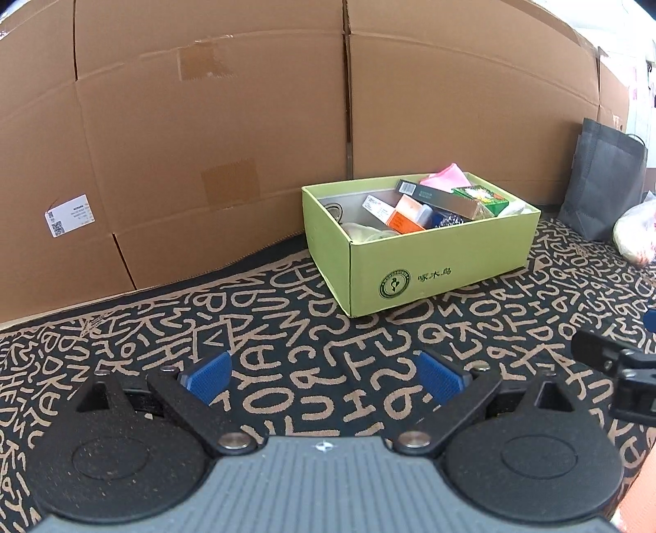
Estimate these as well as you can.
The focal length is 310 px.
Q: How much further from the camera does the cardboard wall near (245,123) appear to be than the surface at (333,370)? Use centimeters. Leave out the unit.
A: 6.7
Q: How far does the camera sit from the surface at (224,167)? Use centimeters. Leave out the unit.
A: 34.6
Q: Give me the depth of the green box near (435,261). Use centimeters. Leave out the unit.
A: 29.7
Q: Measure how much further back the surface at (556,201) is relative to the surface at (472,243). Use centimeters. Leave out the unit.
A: 24.8
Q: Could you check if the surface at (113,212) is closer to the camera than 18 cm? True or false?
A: False
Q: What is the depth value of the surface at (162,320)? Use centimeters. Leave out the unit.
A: 32.2
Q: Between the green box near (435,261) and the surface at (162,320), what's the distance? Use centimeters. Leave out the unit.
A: 31.2
